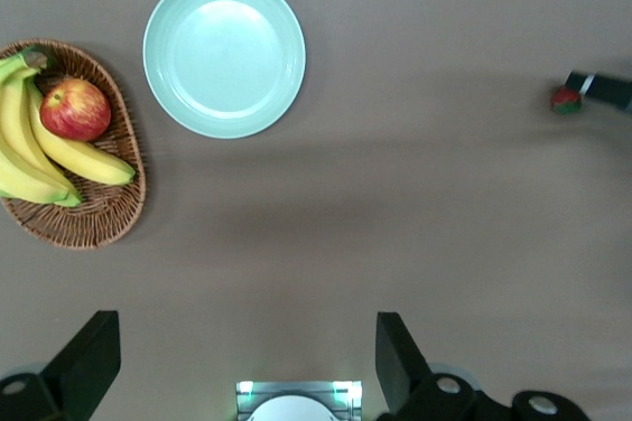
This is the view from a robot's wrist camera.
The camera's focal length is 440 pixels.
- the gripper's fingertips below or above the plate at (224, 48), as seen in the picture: below
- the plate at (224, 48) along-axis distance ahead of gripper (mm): 393
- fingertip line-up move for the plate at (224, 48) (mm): 56 left, 164 up
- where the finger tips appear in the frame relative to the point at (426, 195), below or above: below
